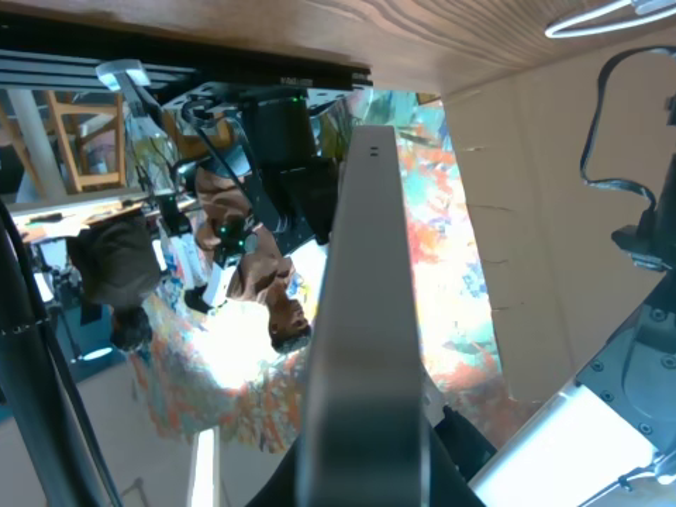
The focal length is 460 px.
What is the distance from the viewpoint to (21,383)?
0.828ft

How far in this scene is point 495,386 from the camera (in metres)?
2.48

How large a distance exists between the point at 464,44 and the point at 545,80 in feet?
1.16

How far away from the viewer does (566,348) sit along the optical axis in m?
0.86

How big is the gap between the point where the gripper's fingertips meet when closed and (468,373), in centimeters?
265.1

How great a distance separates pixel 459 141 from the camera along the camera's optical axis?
34.31 inches

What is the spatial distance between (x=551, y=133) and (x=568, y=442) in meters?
0.65

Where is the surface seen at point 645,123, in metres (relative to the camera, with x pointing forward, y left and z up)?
(0.689, -0.492, 0.209)

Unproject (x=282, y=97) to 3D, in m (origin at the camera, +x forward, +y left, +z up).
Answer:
(0.409, 0.048, 0.138)

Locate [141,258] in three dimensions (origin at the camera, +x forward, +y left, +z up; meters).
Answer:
(2.118, 0.876, -0.022)

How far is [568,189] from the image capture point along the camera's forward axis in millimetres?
779

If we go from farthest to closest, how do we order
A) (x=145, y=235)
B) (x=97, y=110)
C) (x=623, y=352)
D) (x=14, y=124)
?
(x=145, y=235) > (x=97, y=110) > (x=14, y=124) > (x=623, y=352)

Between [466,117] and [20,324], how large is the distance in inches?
30.96

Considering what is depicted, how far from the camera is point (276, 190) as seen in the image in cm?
40.8

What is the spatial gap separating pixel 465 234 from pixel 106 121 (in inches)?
67.45

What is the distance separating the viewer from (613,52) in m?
0.69

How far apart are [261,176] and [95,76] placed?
14.1 cm

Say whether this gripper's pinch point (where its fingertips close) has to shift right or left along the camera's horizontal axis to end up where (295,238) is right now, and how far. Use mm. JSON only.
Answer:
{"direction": "left", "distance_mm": 43}

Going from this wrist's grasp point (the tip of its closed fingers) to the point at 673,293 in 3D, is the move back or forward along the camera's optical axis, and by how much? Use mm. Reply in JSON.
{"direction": "forward", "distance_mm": 99}

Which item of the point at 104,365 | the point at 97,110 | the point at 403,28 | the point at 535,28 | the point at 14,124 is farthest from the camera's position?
the point at 104,365

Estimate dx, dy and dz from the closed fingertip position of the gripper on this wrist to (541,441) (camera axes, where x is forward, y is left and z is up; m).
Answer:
(0.184, -0.122, -0.085)

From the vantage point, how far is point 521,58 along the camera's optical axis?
0.64m

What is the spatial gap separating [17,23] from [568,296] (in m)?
0.86

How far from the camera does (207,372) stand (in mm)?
3537

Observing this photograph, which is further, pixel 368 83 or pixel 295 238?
pixel 368 83

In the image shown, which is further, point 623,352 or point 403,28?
point 403,28

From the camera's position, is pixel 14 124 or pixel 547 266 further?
pixel 14 124
